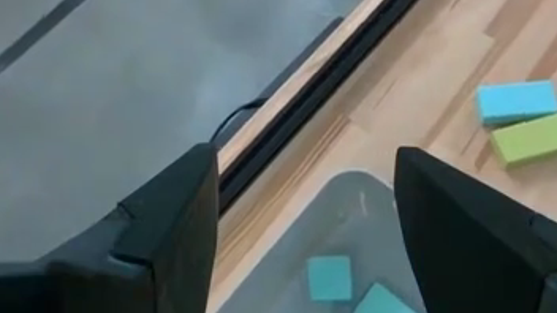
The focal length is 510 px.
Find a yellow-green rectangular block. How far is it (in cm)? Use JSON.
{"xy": [545, 136], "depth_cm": 40.7}
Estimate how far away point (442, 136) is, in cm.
43.9
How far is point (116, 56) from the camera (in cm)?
168.0
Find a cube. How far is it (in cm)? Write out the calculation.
Position in the image: (329, 277)
Endpoints: (309, 279), (350, 279)
Apparent size = 350 - 309 = 41 px
True size: about 2.9 cm
Distance from the camera = focal length * true size / apparent size = 510 * 2.9 / 41 = 36.1 cm
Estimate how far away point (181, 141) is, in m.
1.47
